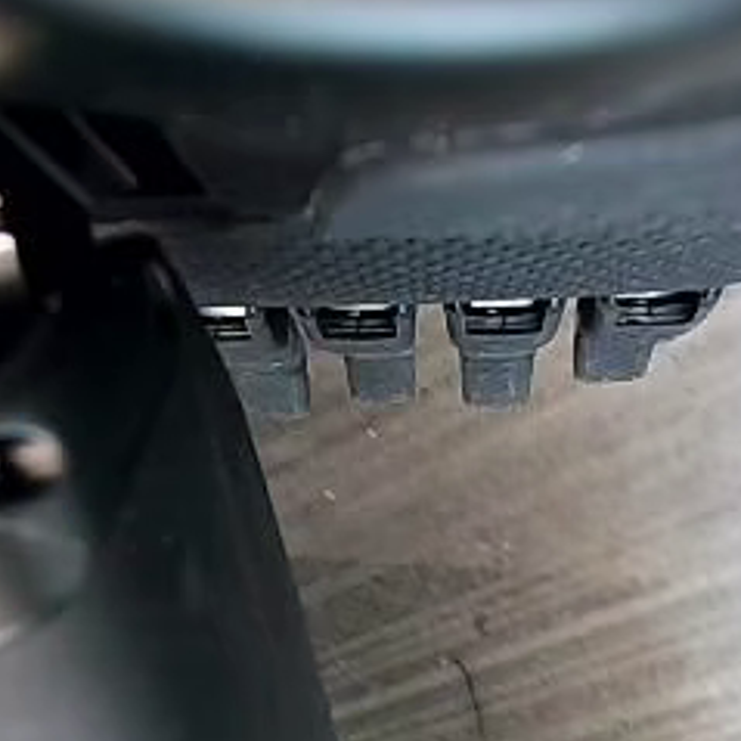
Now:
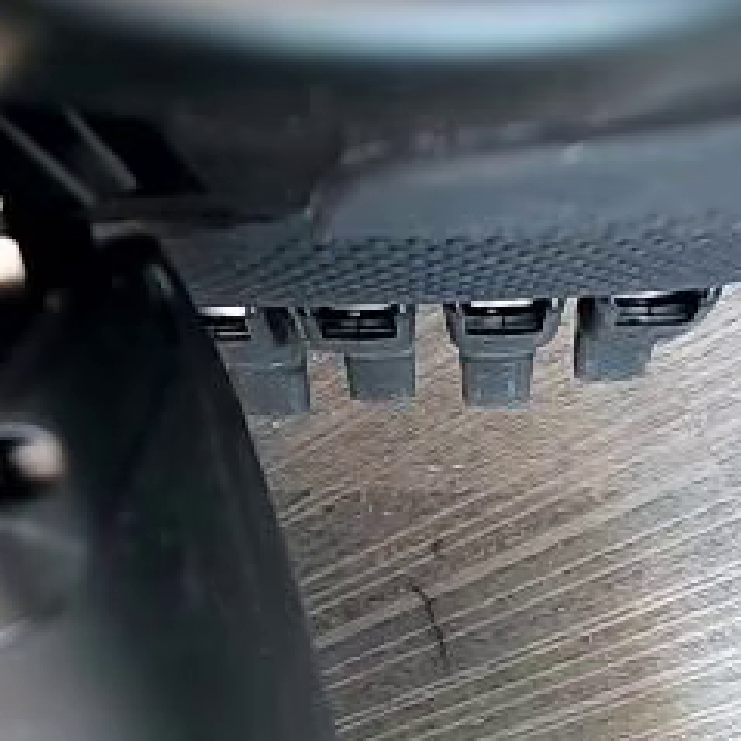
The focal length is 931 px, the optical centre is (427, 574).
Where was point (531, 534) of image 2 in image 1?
[576, 617]
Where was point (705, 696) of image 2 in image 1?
out of view
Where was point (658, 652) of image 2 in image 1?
out of view
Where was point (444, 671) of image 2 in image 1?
out of view
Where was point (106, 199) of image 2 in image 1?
on the gripper
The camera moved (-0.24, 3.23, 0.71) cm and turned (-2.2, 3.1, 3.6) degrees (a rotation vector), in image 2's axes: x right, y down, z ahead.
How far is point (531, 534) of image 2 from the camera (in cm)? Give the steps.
In image 1: (576, 617)
Lens distortion: small
With the camera's turn undone = (576, 617) rotated by (2.2, -3.1, -3.6) degrees = (526, 573)
Parallax in y = 573 - 534 = 39 px
Pixels from centre = 573 - 574 = -1 px
Depth = (focal length * move down - pixels from centre * move ahead) / parallax = (931 * 3.23 - (-1) * 0.71) / 39 = (3007.13 - (-0.71)) / 39 = 3007.84 / 39 = 77.1 cm
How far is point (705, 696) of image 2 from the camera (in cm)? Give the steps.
In image 1: out of view, so can't triangulate
Estimated depth ~ 82.5 cm
